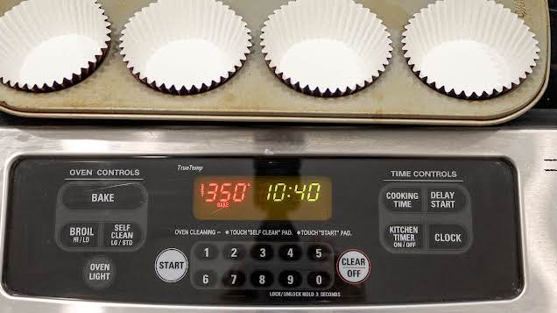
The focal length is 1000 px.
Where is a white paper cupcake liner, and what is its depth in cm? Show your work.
Position in the image: (469, 47)
Edge pixels: (403, 39), (538, 58)
Size in the image = √((538 − 403)² + (58 − 39)²) = 136 px
Physical size ≈ 8.3 cm
Distance from the camera = focal length × physical size / size in the image = 1000 × 8.3 / 136 = 61.0 cm
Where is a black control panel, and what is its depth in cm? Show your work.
Position in the image: (262, 231)
Edge pixels: (6, 231), (518, 231)
Size in the image = 518 − 6 = 512 px
Physical size ≈ 28.3 cm
Distance from the camera = focal length × physical size / size in the image = 1000 × 28.3 / 512 = 55.3 cm
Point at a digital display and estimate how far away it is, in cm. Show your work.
Position in the image: (262, 197)
Edge pixels: (193, 197), (330, 199)
Size in the image = √((330 − 193)² + (199 − 197)²) = 137 px
Physical size ≈ 7.6 cm
Distance from the camera = focal length × physical size / size in the image = 1000 × 7.6 / 137 = 55.5 cm
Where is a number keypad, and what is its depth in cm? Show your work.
Position in the image: (263, 266)
Edge pixels: (191, 266), (333, 266)
Size in the image = 333 − 191 = 142 px
Physical size ≈ 7.8 cm
Distance from the camera = focal length × physical size / size in the image = 1000 × 7.8 / 142 = 54.9 cm
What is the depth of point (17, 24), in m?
0.610
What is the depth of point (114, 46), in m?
0.592
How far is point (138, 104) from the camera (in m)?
0.561
